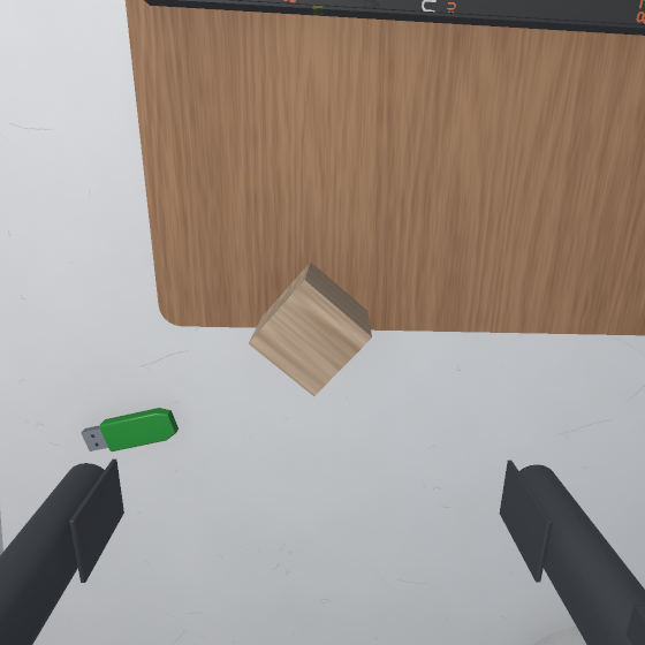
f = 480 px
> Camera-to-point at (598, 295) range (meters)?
0.221
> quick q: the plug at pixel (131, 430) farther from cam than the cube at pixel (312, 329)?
yes
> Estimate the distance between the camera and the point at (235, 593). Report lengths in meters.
0.290
